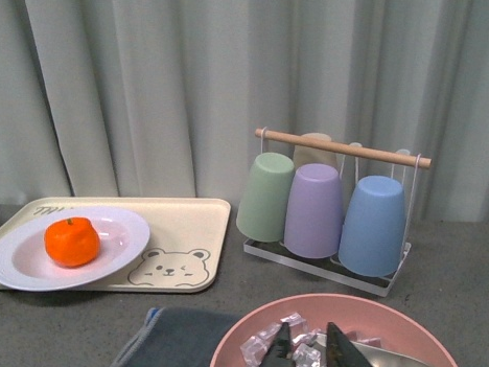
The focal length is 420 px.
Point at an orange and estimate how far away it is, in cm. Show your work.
Position in the image: (71, 238)
Edges: (46, 251), (97, 234)
Apparent span = sqrt((97 - 46)**2 + (251 - 234)**2) = 54 px
Real span ~ 7.4 cm
Depth = focal length * real span / apparent span = 420 * 7.4 / 54 = 57.6 cm
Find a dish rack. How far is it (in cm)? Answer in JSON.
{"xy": [329, 268], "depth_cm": 59.4}
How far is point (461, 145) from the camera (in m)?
0.715
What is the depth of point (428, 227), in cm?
73.5
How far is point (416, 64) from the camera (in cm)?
63.1
